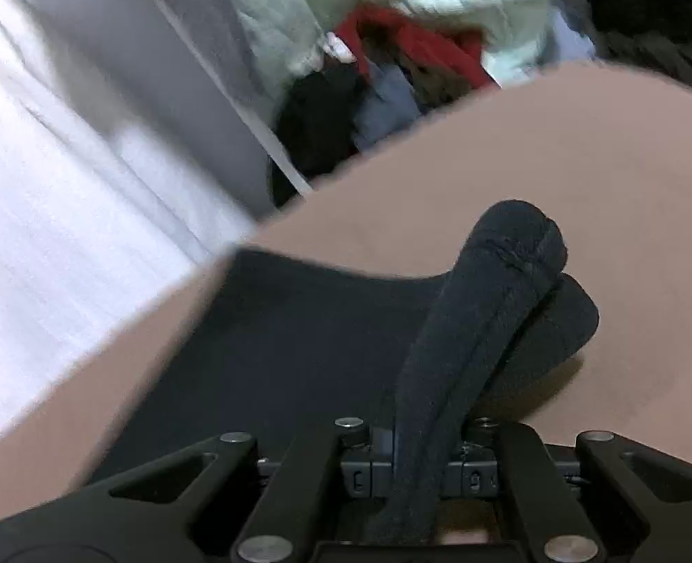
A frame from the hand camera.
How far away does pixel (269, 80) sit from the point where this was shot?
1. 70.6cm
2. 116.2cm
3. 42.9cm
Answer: 1. 70.6cm
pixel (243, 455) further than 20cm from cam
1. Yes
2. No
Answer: 2. No
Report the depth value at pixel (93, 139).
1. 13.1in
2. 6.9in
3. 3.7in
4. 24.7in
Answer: 4. 24.7in
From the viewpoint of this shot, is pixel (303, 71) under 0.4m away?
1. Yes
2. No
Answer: 2. No
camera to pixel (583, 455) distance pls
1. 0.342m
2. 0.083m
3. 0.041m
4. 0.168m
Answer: 2. 0.083m
